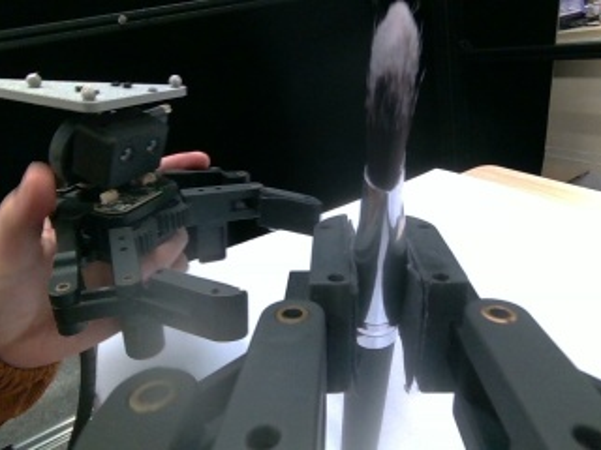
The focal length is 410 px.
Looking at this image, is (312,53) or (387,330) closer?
(387,330)

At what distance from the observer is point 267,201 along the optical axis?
0.820 feet

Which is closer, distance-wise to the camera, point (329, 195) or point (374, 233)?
point (374, 233)

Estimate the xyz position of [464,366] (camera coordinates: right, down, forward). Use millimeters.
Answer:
(28, 24, 67)

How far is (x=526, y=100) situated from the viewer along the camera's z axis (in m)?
1.18

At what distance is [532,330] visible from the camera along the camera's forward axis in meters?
0.06

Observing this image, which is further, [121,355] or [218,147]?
[218,147]

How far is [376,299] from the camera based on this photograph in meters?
0.08

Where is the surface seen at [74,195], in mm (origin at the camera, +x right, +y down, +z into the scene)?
(-111, -14, 211)

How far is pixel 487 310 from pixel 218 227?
0.21m

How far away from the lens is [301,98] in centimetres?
125.8

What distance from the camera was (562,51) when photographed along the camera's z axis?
40.30 inches

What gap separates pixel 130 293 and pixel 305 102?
46.45 inches

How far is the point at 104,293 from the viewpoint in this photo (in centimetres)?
16.4

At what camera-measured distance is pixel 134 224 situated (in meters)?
0.21

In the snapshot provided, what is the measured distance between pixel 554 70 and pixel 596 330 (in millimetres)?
1472

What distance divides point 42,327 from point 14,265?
0.172 feet

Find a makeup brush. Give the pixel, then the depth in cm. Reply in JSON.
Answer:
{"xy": [380, 220], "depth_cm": 7.6}
